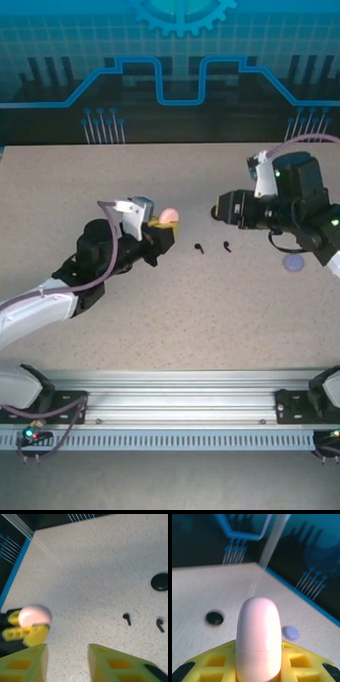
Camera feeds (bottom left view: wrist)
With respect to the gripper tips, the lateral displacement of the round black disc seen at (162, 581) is 23.4 centimetres to the right.
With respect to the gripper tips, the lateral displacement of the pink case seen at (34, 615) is 4.6 centimetres to the left.
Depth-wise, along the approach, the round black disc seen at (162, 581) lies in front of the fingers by 25.2 centimetres.
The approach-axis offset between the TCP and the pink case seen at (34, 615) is 9.5 centimetres.
